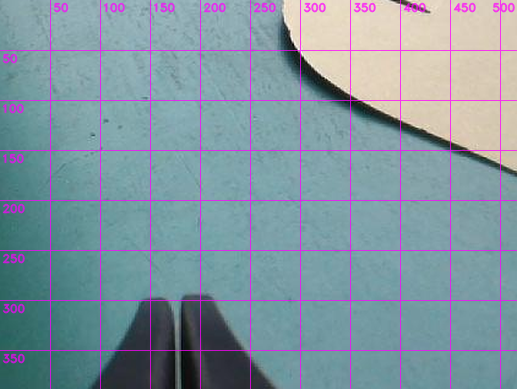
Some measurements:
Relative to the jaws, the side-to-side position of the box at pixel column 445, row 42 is 18 centimeters right.
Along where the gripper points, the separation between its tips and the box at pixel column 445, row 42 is 31 centimeters.
